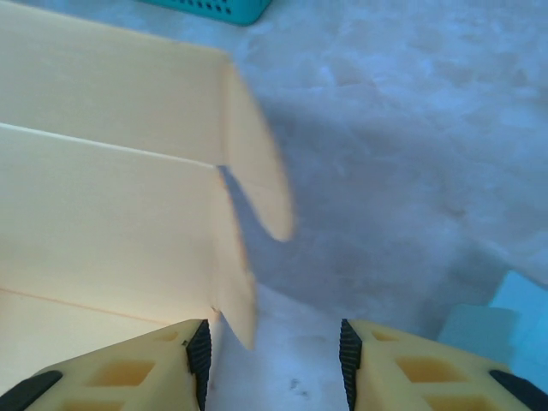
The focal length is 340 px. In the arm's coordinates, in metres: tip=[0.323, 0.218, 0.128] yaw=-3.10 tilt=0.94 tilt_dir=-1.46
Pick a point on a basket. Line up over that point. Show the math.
Basket: at (236, 12)
Spot straight below the gripper: (295, 362)
Gap right in the image ~ -0.043 m
Gap up in the image ~ 0.294 m
Image right, in the arm's axes = (cos(yaw), sin(yaw)) = (cos(-3.10), sin(-3.10)) = (-0.999, -0.042)
Image up, in the arm's axes = (-sin(yaw), cos(yaw)) = (0.042, -0.999)
Move = gap right * image right + gap up * image up = -0.043 * (-0.999, -0.042) + 0.294 * (0.042, -0.999) = (0.055, -0.292) m
Goal = tip + move = (0.323, 0.218) + (0.055, -0.292) = (0.378, -0.074) m
Length of the move = sqrt(0.055**2 + (-0.292)**2) = 0.297 m
Lined up before the move (within 0.02 m)? 0.297 >= 0.02, so no
